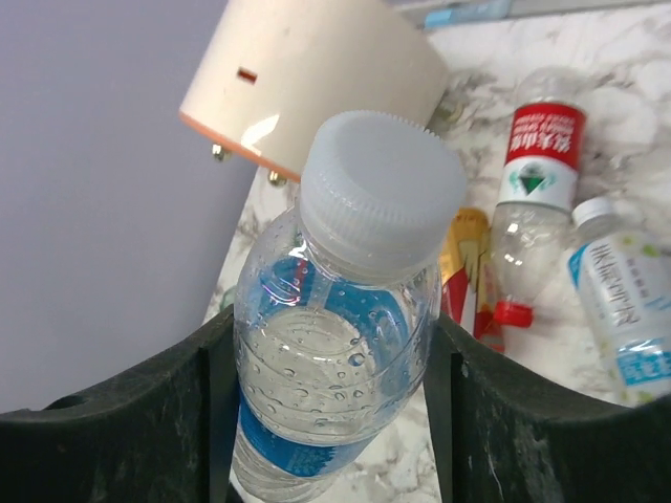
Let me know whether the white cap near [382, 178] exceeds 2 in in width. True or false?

False

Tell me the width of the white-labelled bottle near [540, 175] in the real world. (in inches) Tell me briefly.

About 2.3 in.

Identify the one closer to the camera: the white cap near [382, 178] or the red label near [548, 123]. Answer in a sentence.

The nearer one is the white cap.

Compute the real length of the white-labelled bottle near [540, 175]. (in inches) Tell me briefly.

Roughly 8.7 in.

